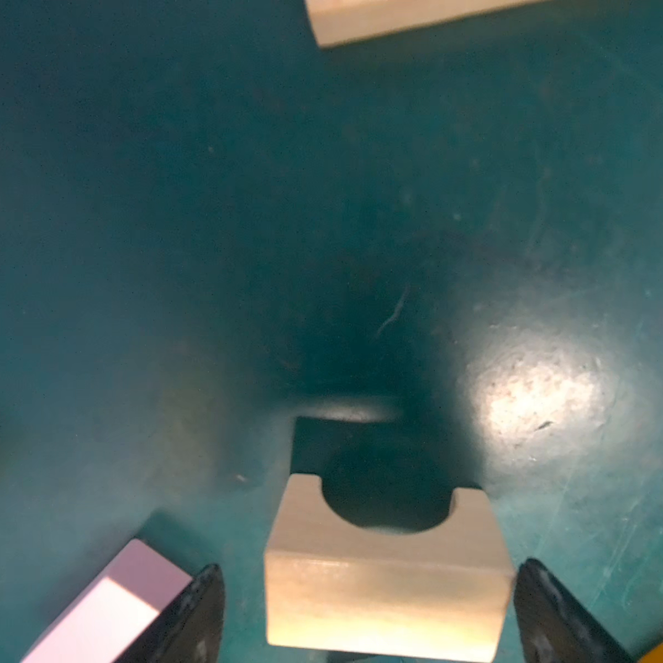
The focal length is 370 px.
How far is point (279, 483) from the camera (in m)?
0.112
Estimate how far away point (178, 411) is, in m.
0.105
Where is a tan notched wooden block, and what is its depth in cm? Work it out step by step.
Location: (363, 590)
Edge pixels: (265, 557), (513, 579)
Apparent size = sqrt((513 - 265)**2 + (579 - 557)**2) = 249 px
True size ~ 5.6 cm
Distance = focal length * true size / apparent size = 370 * 5.6 / 249 = 8.3 cm
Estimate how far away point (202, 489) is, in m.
0.113
